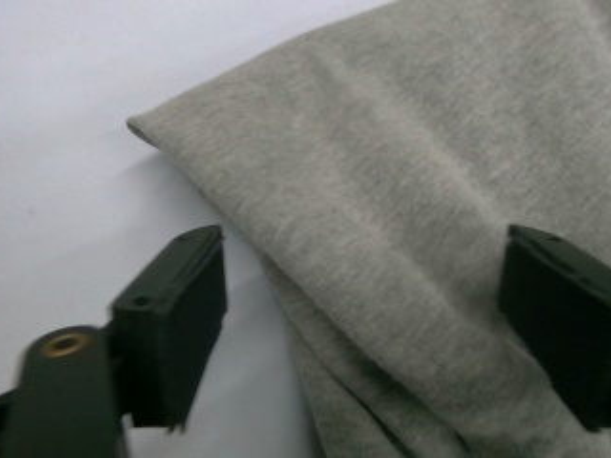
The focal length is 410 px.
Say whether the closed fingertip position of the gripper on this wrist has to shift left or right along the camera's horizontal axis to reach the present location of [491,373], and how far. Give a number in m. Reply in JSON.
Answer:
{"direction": "right", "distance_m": 0.022}

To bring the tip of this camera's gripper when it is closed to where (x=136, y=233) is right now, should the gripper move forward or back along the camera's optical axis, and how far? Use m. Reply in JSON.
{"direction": "forward", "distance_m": 0.020}

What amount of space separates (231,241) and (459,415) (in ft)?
0.27

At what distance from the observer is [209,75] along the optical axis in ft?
0.53

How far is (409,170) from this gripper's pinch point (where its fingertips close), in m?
0.03

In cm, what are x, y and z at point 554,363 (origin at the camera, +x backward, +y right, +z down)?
(-7.4, 4.6, 2.5)

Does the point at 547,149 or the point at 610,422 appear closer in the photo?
the point at 610,422

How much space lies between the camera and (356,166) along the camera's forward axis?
0.375ft

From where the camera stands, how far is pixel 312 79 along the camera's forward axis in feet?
0.47

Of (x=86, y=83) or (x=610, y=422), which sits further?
(x=86, y=83)

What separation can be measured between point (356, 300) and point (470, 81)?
0.323ft

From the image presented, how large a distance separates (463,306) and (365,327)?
2.6cm

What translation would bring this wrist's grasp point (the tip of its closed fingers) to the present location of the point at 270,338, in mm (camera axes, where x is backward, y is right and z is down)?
(-11, -24, 26)

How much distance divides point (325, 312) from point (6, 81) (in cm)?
14.8

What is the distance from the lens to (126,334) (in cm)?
6.5

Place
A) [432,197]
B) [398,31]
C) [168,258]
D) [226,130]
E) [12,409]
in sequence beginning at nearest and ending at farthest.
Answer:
[12,409] → [168,258] → [432,197] → [226,130] → [398,31]

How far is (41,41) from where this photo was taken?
160 mm

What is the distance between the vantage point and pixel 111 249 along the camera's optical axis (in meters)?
0.13

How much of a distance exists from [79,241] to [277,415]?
0.264ft

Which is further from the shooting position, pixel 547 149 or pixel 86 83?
pixel 86 83

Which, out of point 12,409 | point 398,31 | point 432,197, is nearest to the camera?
point 12,409

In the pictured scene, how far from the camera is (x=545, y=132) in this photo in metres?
0.11

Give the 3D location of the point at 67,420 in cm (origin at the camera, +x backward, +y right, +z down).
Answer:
(-4.9, -2.8, 2.2)

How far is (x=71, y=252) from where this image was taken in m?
0.13

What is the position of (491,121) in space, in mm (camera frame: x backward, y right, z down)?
(-121, 56, -32)

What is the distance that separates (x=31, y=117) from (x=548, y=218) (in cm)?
16.7

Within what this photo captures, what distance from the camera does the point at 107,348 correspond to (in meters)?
0.06
